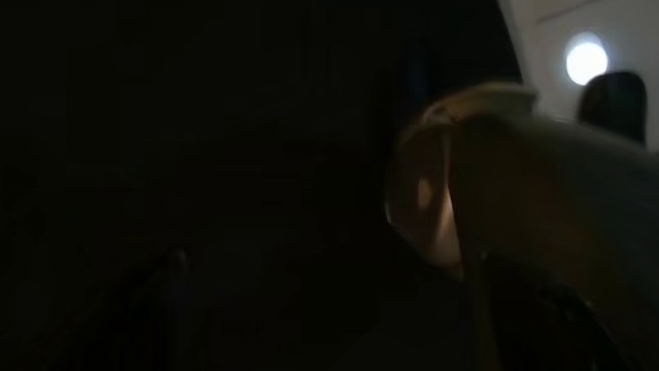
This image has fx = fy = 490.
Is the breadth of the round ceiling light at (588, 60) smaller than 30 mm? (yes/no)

no

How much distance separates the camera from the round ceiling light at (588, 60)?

roughly 582 mm

